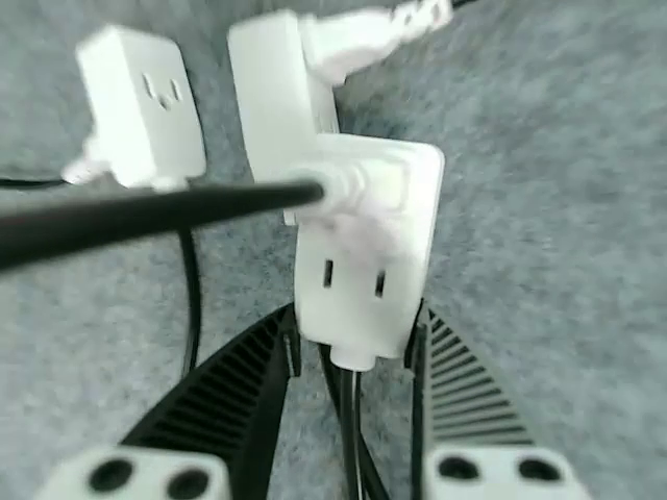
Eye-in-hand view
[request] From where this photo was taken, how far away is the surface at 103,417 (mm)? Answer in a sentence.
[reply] The range from the camera to the surface at 103,417 is 198 millimetres.
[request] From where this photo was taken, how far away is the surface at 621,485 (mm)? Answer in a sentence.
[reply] The range from the camera to the surface at 621,485 is 118 millimetres.
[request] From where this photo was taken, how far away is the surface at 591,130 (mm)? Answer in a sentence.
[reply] The range from the camera to the surface at 591,130 is 118 millimetres.
